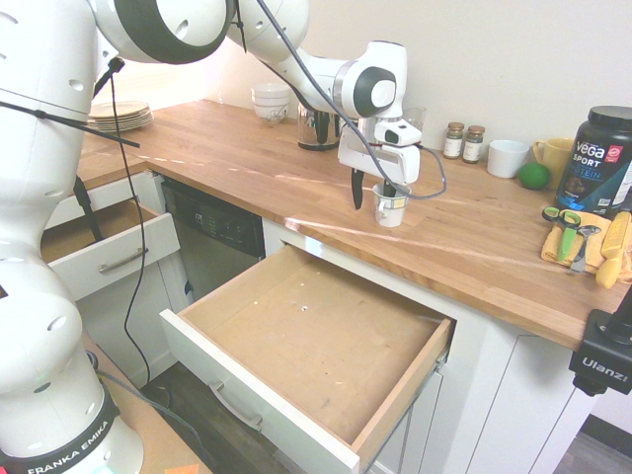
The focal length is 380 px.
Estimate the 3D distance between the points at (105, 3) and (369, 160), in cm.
56.1
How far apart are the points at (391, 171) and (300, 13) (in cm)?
37.1
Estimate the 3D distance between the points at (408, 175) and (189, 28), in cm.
50.7
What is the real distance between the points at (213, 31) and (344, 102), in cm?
34.5
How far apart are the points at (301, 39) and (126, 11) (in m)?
0.244
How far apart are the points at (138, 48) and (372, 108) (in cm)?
40.4
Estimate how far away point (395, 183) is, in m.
0.790
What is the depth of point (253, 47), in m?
0.498
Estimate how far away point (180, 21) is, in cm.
32.9
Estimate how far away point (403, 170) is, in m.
0.752
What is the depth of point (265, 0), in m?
0.442
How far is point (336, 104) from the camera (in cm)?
68.2
